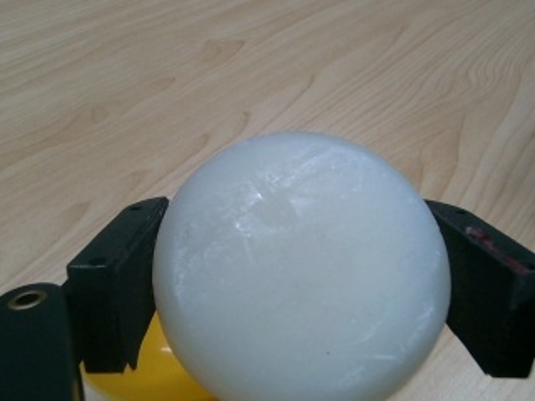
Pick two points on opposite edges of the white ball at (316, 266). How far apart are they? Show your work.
Real span ≈ 6.1 cm
Opposite edges: (154, 266), (447, 266)
Apparent span = 447 - 154 = 293 px
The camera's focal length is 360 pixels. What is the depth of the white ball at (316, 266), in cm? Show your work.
Distance = focal length · real span / apparent span = 360 · 6.1 / 293 = 7.5 cm
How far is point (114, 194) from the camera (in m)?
0.208
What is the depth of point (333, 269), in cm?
7.0
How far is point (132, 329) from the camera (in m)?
0.073
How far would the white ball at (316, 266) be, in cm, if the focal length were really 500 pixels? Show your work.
Distance = focal length · real span / apparent span = 500 · 6.1 / 293 = 10.4 cm
